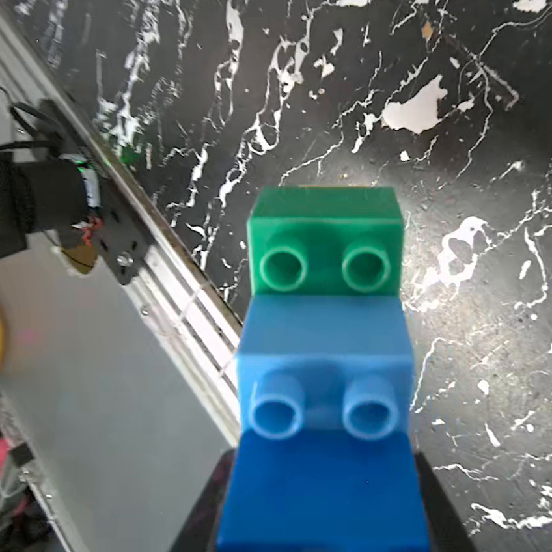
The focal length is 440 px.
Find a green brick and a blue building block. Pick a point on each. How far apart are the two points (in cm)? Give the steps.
Green brick: at (323, 234), depth ≈ 8.9 cm
Blue building block: at (323, 359), depth ≈ 7.5 cm
Difference in the image plane ≈ 2.0 cm
Depth difference = 8.9 - 7.5 = 1.4 cm
Distance = √(difference in the image plane² + depth difference²) = √(2.0² + 1.4²) = 2.4 cm
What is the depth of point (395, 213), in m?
0.092
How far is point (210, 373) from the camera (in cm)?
40.2
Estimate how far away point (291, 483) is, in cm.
7.1
